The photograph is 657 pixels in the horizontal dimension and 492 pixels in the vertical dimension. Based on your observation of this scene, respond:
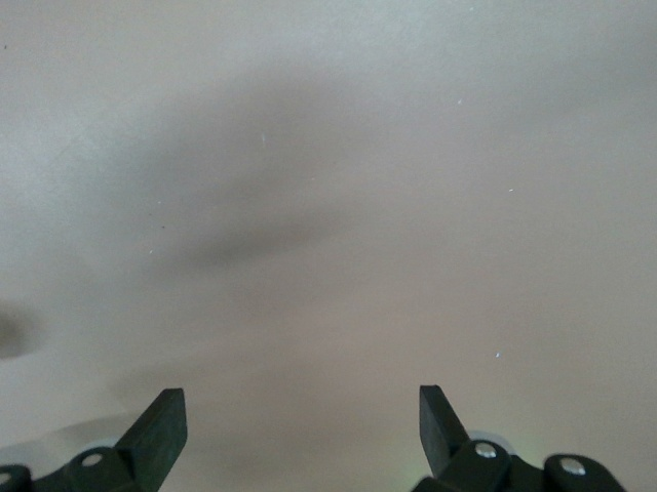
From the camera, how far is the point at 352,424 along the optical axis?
22.56 inches

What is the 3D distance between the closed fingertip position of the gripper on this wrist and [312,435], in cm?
47.2

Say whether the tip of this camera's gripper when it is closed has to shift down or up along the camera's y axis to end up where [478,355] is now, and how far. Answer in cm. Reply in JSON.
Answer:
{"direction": "down", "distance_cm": 8.1}

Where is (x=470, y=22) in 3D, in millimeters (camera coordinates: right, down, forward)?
(125, -202, 352)

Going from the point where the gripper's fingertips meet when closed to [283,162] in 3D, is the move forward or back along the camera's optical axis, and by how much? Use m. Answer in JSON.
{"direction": "forward", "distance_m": 0.245}

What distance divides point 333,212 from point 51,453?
57.9cm

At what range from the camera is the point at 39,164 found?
1.343ft

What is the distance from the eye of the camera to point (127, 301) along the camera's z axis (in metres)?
0.482

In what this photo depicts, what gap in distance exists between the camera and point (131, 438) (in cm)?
11.5

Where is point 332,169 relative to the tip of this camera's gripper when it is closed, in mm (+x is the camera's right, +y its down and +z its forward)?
(12, -141, 248)

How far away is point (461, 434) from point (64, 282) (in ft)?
1.650

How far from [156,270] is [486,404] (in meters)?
0.473

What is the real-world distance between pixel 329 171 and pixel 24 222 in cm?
34.4

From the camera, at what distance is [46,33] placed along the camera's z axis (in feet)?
1.172

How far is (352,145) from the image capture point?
40.0 centimetres

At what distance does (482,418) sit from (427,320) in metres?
0.198

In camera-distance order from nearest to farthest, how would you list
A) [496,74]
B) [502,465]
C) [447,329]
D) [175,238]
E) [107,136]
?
[502,465]
[496,74]
[107,136]
[175,238]
[447,329]

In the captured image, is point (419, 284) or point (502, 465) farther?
point (419, 284)

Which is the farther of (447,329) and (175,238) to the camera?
(447,329)

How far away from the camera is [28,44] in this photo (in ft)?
1.186

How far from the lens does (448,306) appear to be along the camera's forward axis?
0.484 m

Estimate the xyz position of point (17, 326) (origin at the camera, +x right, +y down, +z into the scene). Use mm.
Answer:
(-395, 100, 496)

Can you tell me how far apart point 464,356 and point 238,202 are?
0.345 m

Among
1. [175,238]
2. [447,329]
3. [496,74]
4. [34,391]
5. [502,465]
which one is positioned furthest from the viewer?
[34,391]

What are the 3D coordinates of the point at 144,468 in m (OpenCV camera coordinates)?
(-0.055, 0.065, 0.116)

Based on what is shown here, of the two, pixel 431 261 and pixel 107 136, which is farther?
pixel 431 261

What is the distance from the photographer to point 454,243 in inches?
17.61
